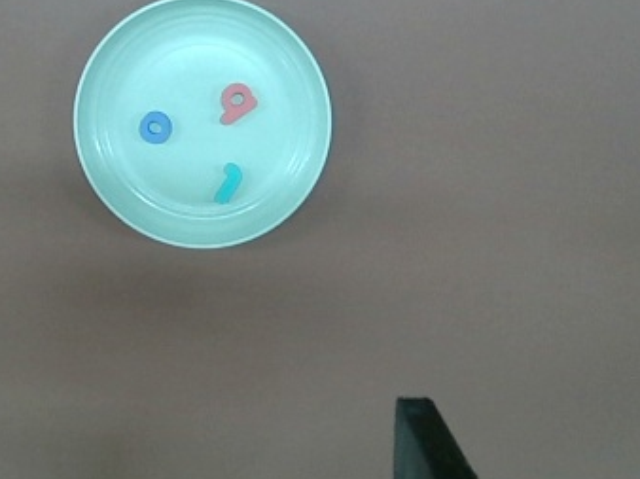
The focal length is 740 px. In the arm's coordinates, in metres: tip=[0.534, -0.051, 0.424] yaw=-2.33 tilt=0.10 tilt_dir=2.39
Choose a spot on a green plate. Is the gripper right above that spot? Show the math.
Green plate: at (131, 61)
Spot straight below the gripper: (214, 113)
Error right in the picture ≈ -0.063 m
Error up in the picture ≈ 0.043 m
Picture right, in the arm's axes = (cos(yaw), sin(yaw)) = (cos(-2.33), sin(-2.33)) = (-0.688, -0.725)
Picture up, in the arm's axes = (-sin(yaw), cos(yaw)) = (0.725, -0.688)
Move = error right · picture right + error up · picture up = -0.063 · (-0.688, -0.725) + 0.043 · (0.725, -0.688) = (0.075, 0.016) m
Goal = tip + move = (0.534, -0.051) + (0.075, 0.016) = (0.609, -0.035) m
Distance to move = √(0.075² + 0.016²) = 0.077 m
Lined up (within 0.02 m)? 0.077 ≥ 0.02, so no
